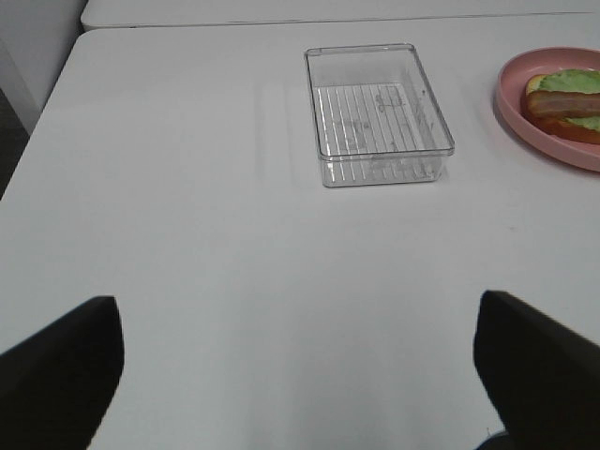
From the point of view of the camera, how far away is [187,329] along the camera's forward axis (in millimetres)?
380

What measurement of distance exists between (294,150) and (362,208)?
0.357 feet

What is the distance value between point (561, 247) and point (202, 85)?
0.45m

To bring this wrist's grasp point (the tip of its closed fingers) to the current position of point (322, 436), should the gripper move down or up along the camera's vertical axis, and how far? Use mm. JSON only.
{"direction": "down", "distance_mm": 131}

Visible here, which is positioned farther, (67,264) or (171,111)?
(171,111)

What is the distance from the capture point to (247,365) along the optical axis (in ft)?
1.18

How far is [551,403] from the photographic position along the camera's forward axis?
0.09 metres

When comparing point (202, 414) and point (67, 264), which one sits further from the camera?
point (67, 264)

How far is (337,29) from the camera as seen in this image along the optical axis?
68.2 centimetres

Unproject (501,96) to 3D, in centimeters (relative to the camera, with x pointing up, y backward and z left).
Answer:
(12.7, -54.6, -23.8)

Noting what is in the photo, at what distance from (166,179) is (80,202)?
0.09 metres

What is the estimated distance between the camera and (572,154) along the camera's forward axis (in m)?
0.48

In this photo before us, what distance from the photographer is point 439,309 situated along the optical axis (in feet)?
1.28

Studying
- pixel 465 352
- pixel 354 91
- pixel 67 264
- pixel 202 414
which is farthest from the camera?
pixel 354 91

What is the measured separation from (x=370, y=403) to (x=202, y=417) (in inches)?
4.81

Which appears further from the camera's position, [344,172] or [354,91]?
[354,91]

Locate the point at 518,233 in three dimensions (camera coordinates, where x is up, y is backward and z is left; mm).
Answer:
(-28, -442, -209)

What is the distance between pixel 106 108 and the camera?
1.854 feet

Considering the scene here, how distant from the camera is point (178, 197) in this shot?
0.47 meters

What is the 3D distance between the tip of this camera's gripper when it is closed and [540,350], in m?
0.06

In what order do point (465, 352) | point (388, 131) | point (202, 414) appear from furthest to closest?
point (388, 131)
point (465, 352)
point (202, 414)

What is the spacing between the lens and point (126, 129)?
540mm

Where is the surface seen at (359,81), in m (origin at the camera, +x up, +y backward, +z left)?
(0.158, -0.594, -0.079)

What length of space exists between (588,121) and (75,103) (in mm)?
588

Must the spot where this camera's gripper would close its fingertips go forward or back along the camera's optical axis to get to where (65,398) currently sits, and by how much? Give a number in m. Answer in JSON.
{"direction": "back", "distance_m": 0.027}

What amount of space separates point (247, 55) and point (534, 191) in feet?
1.31

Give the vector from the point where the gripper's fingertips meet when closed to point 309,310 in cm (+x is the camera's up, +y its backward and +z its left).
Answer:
(-5.8, -26.9, -1.0)
